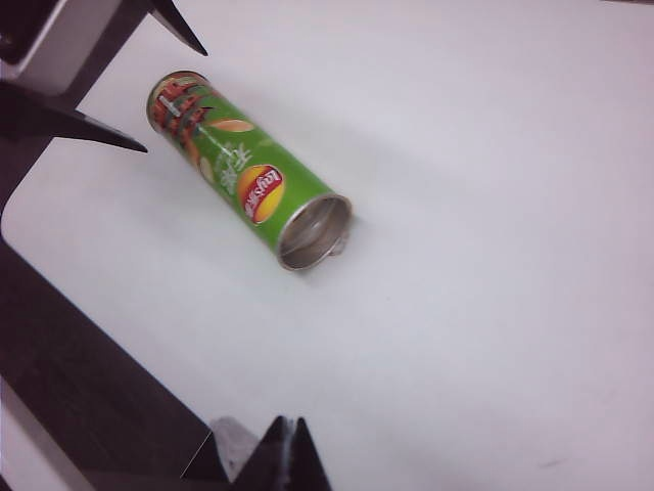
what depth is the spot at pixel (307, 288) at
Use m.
Looks like 0.366 m.
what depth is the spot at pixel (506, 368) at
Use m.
Looks like 0.298 m.
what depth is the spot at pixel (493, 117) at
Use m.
Looks like 0.370 m.
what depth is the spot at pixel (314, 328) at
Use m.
Looks like 0.352 m.
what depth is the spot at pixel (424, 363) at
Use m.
Looks like 0.316 m.
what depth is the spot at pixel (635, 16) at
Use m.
Looks like 0.361 m.
